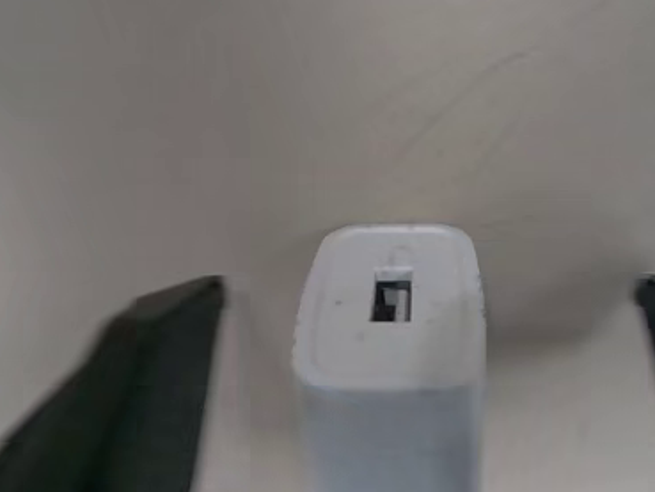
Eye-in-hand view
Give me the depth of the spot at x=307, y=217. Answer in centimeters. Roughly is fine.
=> 10 cm
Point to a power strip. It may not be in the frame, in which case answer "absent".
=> absent
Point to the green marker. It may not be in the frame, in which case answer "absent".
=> absent
